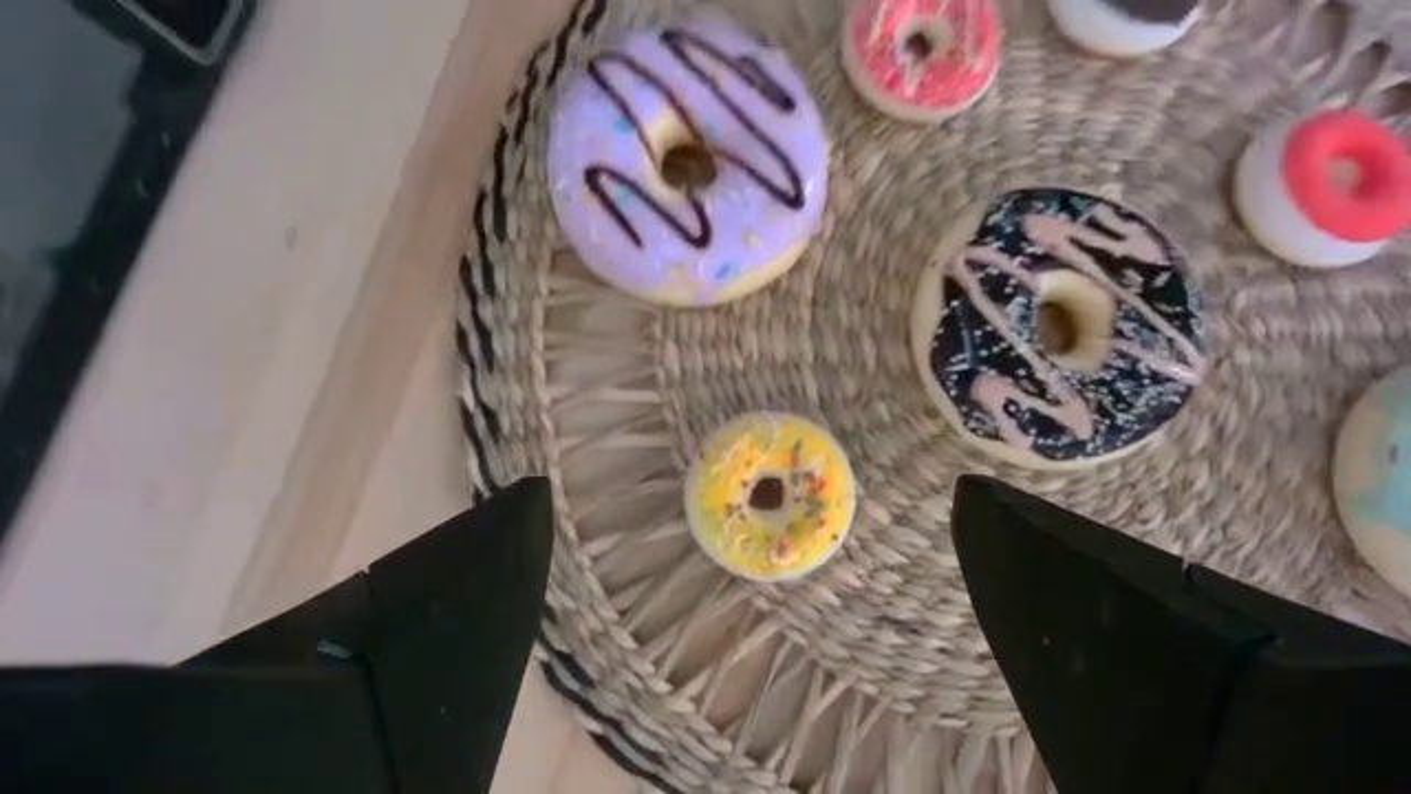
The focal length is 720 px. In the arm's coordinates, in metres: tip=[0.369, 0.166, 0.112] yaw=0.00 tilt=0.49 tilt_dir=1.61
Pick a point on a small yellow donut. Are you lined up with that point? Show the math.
Small yellow donut: pixel (768, 497)
Where the gripper would land: (745, 502)
Error right in the picture ≈ 0.007 m
Error up in the picture ≈ 0.001 m
Picture right, in the arm's axes = (cos(yaw), sin(yaw)) = (cos(0.00), sin(0.00)) = (1.000, 0.000)
Picture up, in the arm's axes = (-sin(yaw), cos(yaw)) = (0.000, 1.000)
Move = error right * picture right + error up * picture up = 0.007 * (1.000, 0.000) + 0.001 * (0.000, 1.000) = (0.007, 0.001) m
Target = tip + move = (0.369, 0.166) + (0.007, 0.001) = (0.376, 0.167) m
Distance to move = sqrt(0.007^2 + 0.001^2) = 0.007 m
Lined up (within 0.02 m)? 0.007 < 0.02, so yes
